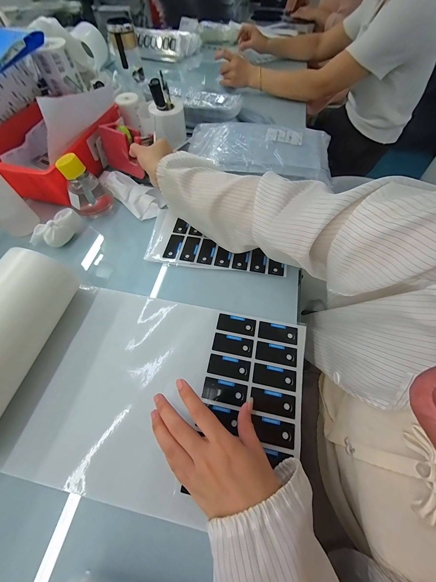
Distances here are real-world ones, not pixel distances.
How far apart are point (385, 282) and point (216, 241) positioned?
0.256 m

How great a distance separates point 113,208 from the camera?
0.495 metres

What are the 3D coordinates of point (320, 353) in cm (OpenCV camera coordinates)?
(16.3, 10.0, 34.8)

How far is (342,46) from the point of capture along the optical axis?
842 mm

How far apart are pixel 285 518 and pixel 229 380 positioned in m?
0.144

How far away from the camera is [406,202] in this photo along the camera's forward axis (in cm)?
19.9

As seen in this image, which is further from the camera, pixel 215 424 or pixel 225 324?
pixel 225 324

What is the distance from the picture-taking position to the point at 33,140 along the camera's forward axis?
0.539m

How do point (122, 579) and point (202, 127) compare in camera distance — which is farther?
point (202, 127)

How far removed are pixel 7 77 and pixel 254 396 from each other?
2.661 ft

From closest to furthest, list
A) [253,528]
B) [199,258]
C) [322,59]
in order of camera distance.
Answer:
[253,528], [199,258], [322,59]

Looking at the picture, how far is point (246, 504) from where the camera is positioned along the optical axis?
0.191m

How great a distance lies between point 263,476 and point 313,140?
544mm

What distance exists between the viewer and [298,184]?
28.8 cm

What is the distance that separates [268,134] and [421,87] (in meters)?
0.731

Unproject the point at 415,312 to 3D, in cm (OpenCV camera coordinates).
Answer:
(17.5, 1.9, 19.4)

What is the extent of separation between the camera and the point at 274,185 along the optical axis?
29.8 centimetres

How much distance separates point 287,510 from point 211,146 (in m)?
0.534

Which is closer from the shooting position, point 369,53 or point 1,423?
point 1,423

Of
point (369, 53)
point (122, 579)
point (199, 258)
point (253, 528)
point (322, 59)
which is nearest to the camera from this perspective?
point (253, 528)

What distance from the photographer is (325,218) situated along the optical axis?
26.3 cm

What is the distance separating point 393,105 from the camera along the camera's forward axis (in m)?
0.728

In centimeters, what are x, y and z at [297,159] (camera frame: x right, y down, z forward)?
(14.2, -23.5, 39.2)
